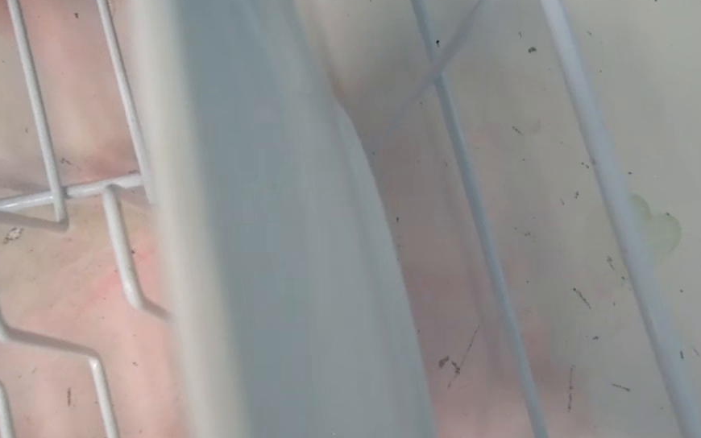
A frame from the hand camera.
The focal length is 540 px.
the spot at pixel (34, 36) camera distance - 219 millimetres
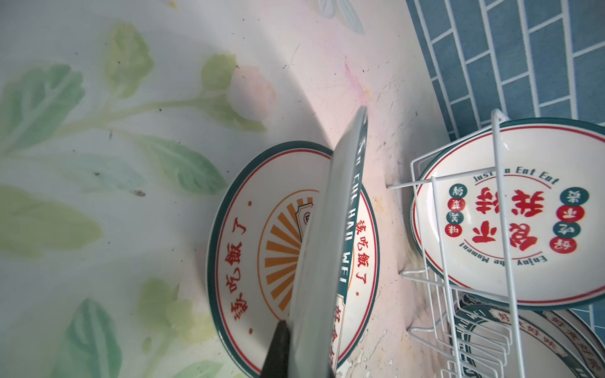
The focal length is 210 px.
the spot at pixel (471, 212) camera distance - 272 millimetres
